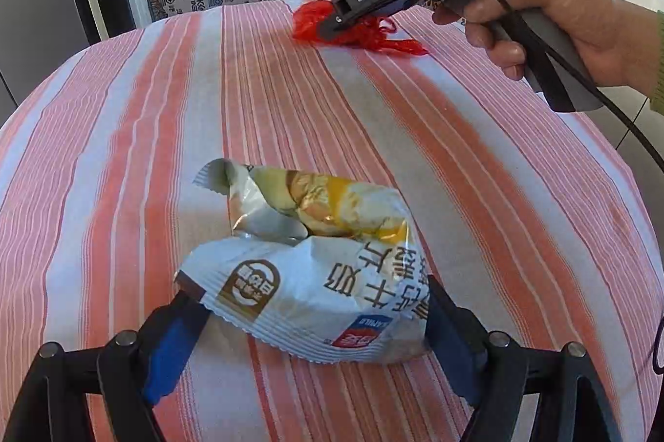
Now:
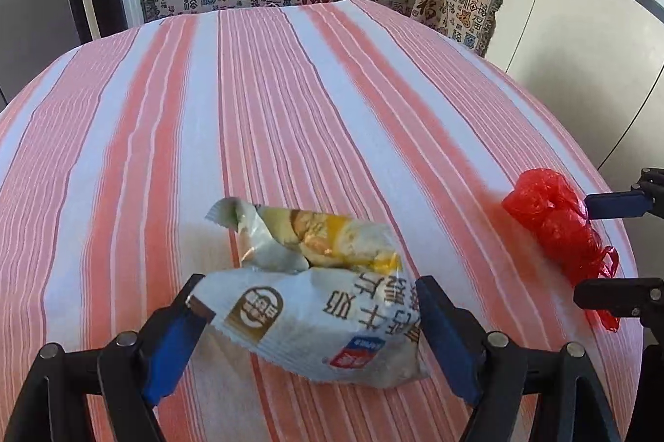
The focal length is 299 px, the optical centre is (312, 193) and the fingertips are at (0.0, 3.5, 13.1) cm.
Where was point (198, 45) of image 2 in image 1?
[202, 37]
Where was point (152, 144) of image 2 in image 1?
[156, 128]
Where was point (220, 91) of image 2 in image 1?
[223, 76]
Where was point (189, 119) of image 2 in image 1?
[192, 103]
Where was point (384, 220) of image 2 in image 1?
[389, 188]
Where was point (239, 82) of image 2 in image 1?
[241, 66]
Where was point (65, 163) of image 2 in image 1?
[72, 154]
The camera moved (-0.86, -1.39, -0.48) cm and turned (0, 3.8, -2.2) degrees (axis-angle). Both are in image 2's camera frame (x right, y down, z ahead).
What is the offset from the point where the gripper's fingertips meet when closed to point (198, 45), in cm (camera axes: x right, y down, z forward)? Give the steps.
In image 1: (202, 37)
Lens distortion: too large to triangulate
Depth ≈ 24.8 cm
Right of the camera ≈ -10.9 cm
Down from the camera ≈ -14.3 cm
From the fingertips = (right, down, depth) - fingertips = (-10.9, -14.3, 24.8) - (0.0, 3.5, 13.1) = (-10.9, -17.8, 11.7) cm
Is that point where the fingertips would close? no
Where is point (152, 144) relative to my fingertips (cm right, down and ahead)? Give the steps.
In image 1: (156, 128)
Lens distortion: too large to triangulate
Depth ≈ 16.7 cm
Right of the camera ≈ -10.0 cm
Down from the camera ≈ -3.1 cm
From the fingertips = (right, down, depth) - fingertips = (-10.0, -3.1, 16.7) - (0.0, 3.5, 13.1) = (-10.0, -6.6, 3.6) cm
Is that point where the fingertips would close? no
